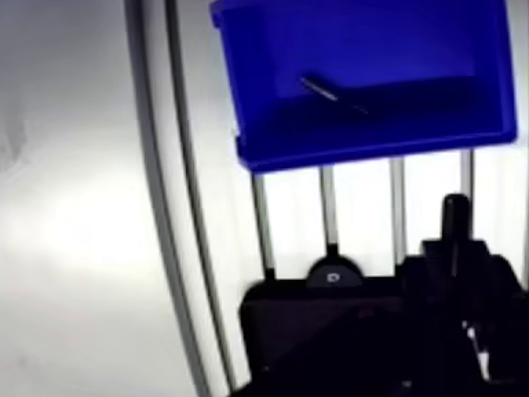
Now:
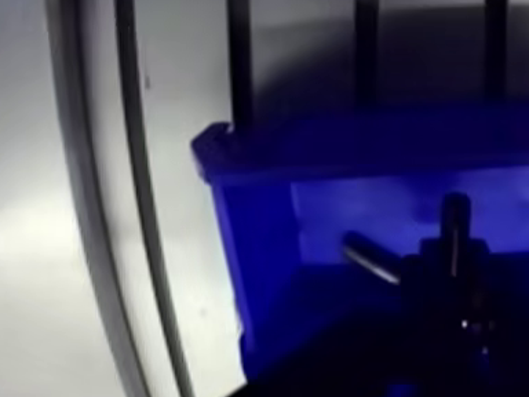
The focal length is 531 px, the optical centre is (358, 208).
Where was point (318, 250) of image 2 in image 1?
[288, 88]
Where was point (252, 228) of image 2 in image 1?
[245, 57]
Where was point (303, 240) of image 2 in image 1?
[278, 78]
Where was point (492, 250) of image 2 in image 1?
[400, 77]
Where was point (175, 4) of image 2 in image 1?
out of view
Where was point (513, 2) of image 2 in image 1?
out of view
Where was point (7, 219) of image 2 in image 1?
[78, 89]
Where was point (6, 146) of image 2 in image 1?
[83, 37]
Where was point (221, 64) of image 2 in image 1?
out of view
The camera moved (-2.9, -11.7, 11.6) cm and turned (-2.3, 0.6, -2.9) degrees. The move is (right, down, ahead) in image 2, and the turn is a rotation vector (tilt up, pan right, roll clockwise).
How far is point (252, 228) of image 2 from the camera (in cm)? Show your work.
Same point in image 1: (245, 57)
Lens distortion: too large to triangulate
Depth by eye ≈ 19.5 cm
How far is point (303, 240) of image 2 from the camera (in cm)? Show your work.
Same point in image 1: (278, 78)
Lens distortion: small
Corrected for the turn = (278, 78) rotated by (2.3, -0.6, 2.9) degrees = (279, 51)
Disparity in y = 51 - 240 = -189 px
Pixels from centre = 51 - 208 = -157 px
Depth = (focal length * move down - pixels from centre * move ahead) / disparity = (531 * (-11.7) - (-157) * 11.6) / (-189) = (-6212.7 - (-1821.2)) / (-189) = -4391.5 / (-189) = 23.2 cm
